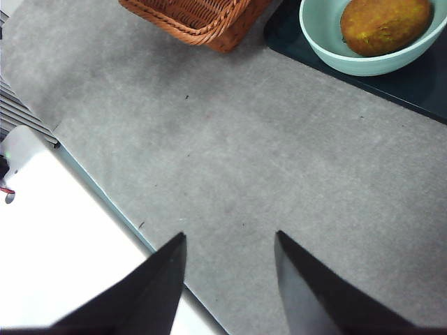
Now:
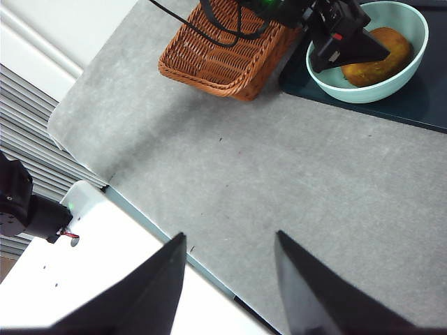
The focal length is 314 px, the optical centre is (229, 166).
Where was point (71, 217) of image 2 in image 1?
[7, 169]
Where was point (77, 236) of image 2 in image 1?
[13, 192]
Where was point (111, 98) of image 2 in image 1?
[63, 26]
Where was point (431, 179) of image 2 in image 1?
[424, 180]
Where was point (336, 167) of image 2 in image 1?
[316, 151]
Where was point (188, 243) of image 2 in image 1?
[138, 217]
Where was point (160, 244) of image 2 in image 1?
[106, 214]
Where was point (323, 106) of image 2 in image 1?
[313, 72]
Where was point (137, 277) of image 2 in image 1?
on the gripper
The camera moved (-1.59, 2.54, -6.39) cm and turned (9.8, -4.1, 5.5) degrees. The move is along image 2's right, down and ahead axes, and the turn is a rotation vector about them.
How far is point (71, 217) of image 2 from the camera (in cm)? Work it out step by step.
Match in image 1: (7, 169)
Lens distortion: small
Without the rotation = (7, 169) rotated by (-9.8, 4.1, -5.5) degrees = (39, 242)
Disparity in x = 39 - 71 = -32 px
Pixels from centre = 39 - 229 = -190 px
Depth = (focal length × move right - pixels from centre × move ahead) / disparity = (314 × (-1.59) - (-190) × (-6.39)) / (-32) = (-499.26 - 1214.1) / (-32) = -1713.36 / (-32) = 53.5 cm
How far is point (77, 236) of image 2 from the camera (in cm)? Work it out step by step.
Match in image 1: (13, 192)
Lens distortion: small
Without the rotation = (13, 192) rotated by (-9.8, 4.1, -5.5) degrees = (44, 264)
Disparity in x = 44 - 77 = -33 px
Pixels from centre = 44 - 229 = -185 px
Depth = (focal length × move right - pixels from centre × move ahead) / disparity = (314 × (-1.59) - (-185) × (-6.39)) / (-33) = (-499.26 - 1182.15) / (-33) = -1681.41 / (-33) = 51.0 cm
